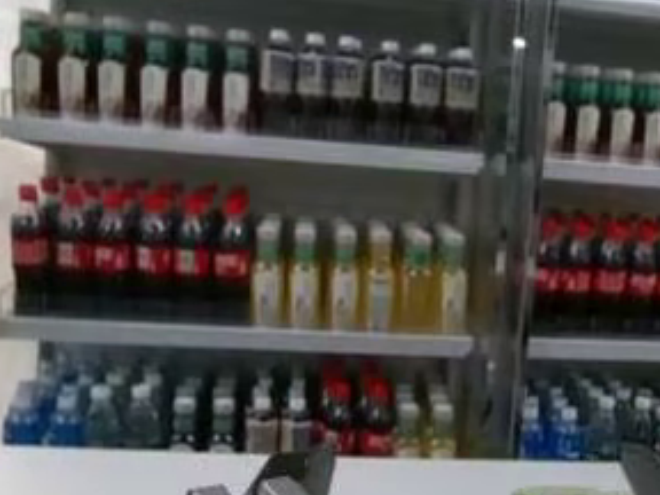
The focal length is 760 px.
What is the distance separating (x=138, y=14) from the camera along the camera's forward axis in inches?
68.69

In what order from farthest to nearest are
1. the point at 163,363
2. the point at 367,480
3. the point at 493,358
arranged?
the point at 163,363 → the point at 493,358 → the point at 367,480

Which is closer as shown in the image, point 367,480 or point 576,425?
point 367,480

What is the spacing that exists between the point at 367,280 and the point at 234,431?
398 millimetres

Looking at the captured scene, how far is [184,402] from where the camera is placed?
1.49 meters

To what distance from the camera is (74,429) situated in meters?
1.48

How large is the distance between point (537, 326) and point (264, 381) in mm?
584

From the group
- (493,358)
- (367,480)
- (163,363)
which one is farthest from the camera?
(163,363)

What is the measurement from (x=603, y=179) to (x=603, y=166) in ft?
0.09

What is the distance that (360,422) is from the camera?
151.1 cm

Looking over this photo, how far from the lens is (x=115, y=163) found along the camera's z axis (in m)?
1.77

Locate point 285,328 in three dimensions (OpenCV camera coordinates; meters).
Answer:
(-0.081, 0.157, 1.469)

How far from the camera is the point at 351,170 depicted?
1763 mm

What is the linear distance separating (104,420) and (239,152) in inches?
22.20

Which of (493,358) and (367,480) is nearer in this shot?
(367,480)

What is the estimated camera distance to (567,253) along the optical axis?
150.2 centimetres

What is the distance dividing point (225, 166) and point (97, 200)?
12.71 inches

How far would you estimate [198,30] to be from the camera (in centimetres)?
148.5

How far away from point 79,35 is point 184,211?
1.209 feet

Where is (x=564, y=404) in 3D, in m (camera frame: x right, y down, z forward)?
(0.505, 0.337, 1.563)

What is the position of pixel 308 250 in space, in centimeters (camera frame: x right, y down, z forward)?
(-3.8, 0.8, 148.6)

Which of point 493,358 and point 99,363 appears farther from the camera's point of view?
point 99,363

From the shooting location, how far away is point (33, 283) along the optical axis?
1.48 m
